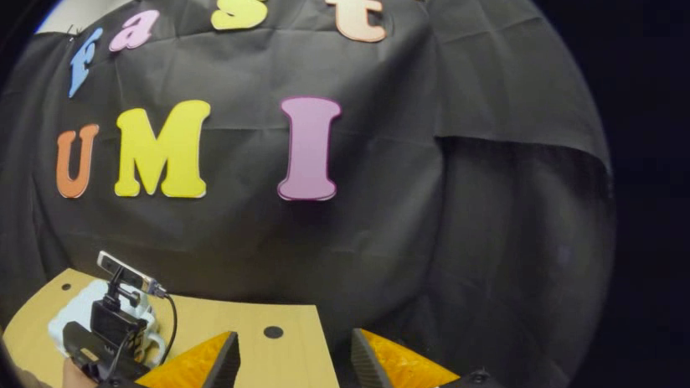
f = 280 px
Prompt: What depth does the camera see the spot at <223, 146> at? Report lengths in cm.
Response: 65.1 cm

Prompt: What depth does the camera see the spot at <89, 127> at? Report lengths in cm.
Response: 57.0 cm

Prompt: What depth does the camera see the spot at <218, 312> at? Report lengths in cm.
Response: 63.7 cm

Prompt: What depth does the camera see the spot at <262, 248> at? Report lengths in cm.
Response: 70.6 cm

